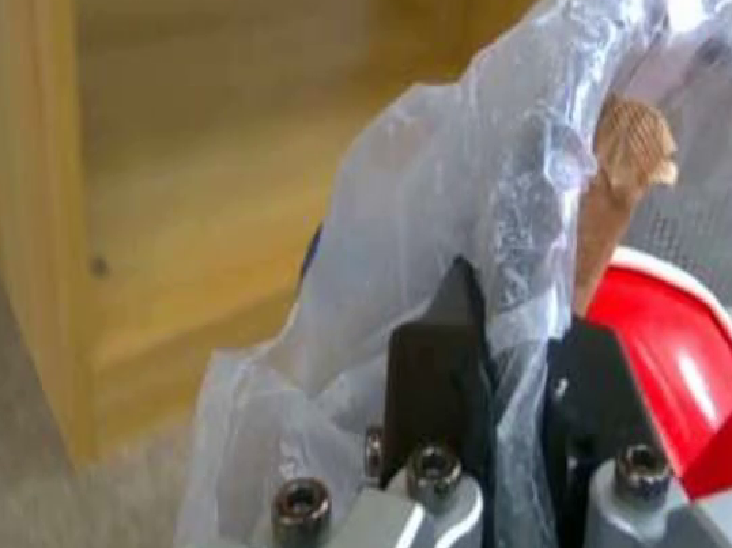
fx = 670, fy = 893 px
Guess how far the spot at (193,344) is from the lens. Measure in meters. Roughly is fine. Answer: 0.57 meters
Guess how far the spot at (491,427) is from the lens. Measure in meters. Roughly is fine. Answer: 0.10 meters
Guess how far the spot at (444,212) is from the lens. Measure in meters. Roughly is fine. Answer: 0.14 meters
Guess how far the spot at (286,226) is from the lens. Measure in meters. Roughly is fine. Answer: 0.66 meters
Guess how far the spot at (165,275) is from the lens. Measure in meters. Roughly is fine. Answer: 0.59 meters
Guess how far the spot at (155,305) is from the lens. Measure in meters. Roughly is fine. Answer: 0.57 meters
